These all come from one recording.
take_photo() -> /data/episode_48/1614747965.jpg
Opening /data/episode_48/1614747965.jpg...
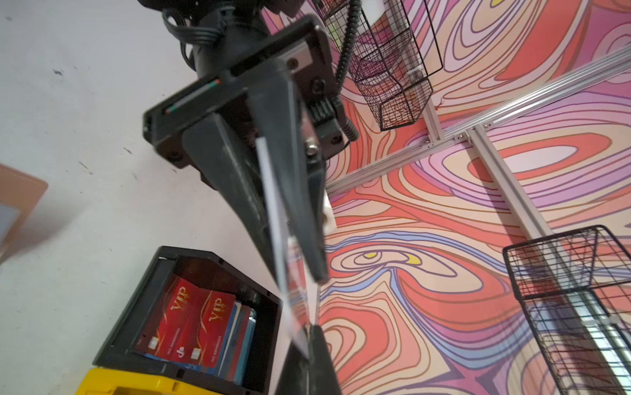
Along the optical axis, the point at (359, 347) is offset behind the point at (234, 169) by 40.9 centimetres.
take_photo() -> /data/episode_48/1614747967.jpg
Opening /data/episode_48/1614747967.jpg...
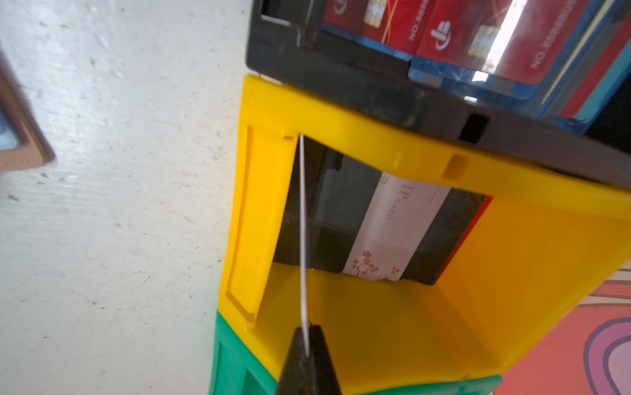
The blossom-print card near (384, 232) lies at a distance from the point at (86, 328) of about 21.8 centimetres.
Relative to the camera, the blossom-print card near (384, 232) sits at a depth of 16.4 centimetres.
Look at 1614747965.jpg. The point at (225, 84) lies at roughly 11.4 centimetres from the camera.
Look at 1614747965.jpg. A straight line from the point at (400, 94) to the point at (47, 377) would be 68.3 centimetres long.
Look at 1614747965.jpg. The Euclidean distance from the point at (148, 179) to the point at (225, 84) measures 29.6 centimetres.
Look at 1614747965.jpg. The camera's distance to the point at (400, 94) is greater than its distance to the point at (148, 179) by 24.1 centimetres.
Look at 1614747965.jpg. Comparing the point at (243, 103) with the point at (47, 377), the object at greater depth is the point at (47, 377).
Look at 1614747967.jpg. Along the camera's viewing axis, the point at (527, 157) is 7.6 centimetres out.
